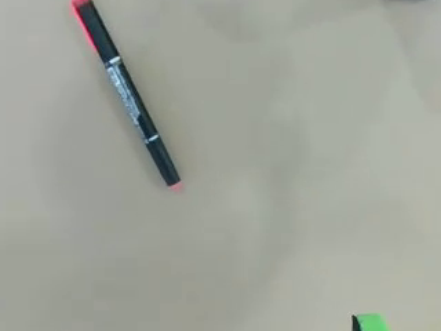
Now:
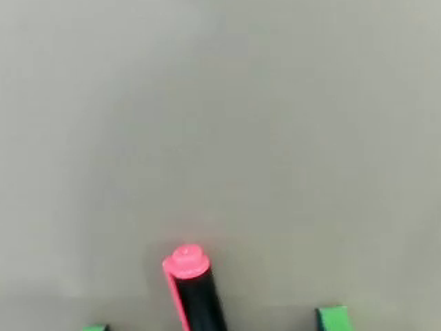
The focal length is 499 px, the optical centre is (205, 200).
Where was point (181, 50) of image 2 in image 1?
out of view
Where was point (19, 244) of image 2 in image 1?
[2, 26]
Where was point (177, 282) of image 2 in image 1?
[74, 6]
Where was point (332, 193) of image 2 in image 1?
out of view
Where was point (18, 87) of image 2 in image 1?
out of view
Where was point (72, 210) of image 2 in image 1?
out of view
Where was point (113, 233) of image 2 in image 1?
[45, 4]
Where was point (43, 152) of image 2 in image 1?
out of view
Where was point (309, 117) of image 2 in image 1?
out of view
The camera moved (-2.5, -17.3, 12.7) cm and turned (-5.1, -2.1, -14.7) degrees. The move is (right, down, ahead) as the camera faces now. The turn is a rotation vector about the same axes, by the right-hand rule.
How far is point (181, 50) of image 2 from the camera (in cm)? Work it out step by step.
Same point in image 1: out of view, so can't triangulate
Depth by eye ≈ 12.0 cm
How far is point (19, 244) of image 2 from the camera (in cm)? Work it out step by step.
Same point in image 1: (2, 26)
Lens distortion: too large to triangulate
Depth by eye ≈ 14.5 cm
